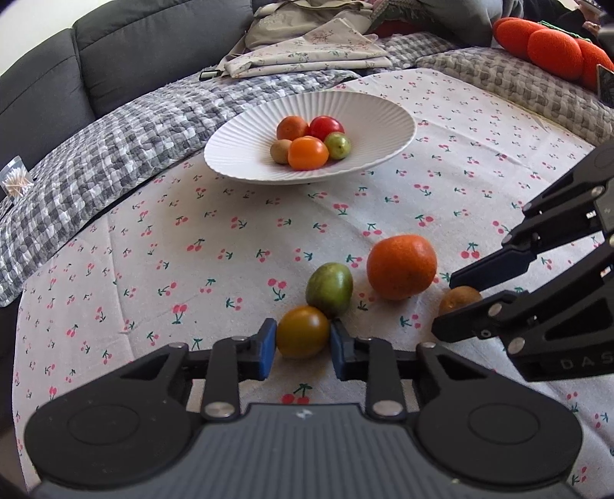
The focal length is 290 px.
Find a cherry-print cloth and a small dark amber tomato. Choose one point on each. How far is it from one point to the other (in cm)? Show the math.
Cherry-print cloth: at (192, 246), depth ≈ 24.1 cm
Small dark amber tomato: at (302, 332), depth ≈ 14.5 cm
Offset across the image ≈ 11.0 cm
Depth offset = 24.1 − 14.5 = 9.6 cm
Total distance = √(offset across the image² + depth offset²) = √(11.0² + 9.6²) = 14.6 cm
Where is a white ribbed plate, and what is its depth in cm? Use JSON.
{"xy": [238, 154], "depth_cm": 28.0}
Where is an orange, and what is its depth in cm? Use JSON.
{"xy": [401, 267], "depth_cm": 15.1}
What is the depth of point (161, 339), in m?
0.184
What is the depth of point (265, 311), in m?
0.187
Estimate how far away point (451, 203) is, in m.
0.217
